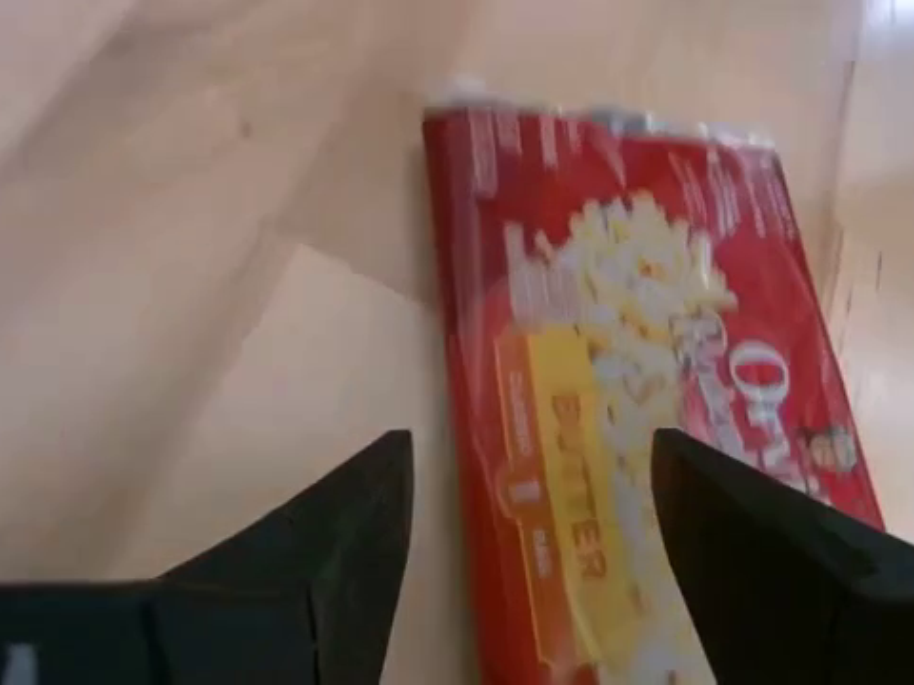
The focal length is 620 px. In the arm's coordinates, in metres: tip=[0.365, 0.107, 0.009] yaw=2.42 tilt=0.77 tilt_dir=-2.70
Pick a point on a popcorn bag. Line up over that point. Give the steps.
Popcorn bag: at (635, 324)
Spot straight below the gripper: (529, 455)
Offset right in the image ≈ 0.024 m
Offset up in the image ≈ 0.029 m
Image right, in the arm's axes = (cos(yaw), sin(yaw)) = (cos(2.42), sin(2.42)) = (-0.751, 0.661)
Image up, in the arm's axes = (-sin(yaw), cos(yaw)) = (-0.661, -0.751)
Move = offset right · image right + offset up · image up = 0.024 · (-0.751, 0.661) + 0.029 · (-0.661, -0.751) = (-0.037, -0.006) m
Goal = tip + move = (0.365, 0.107) + (-0.037, -0.006) = (0.328, 0.101) m
Length of the move = √((-0.037)² + (-0.006)²) = 0.037 m
Lined up already (within 0.02 m)? 0.037 ≥ 0.02, so no
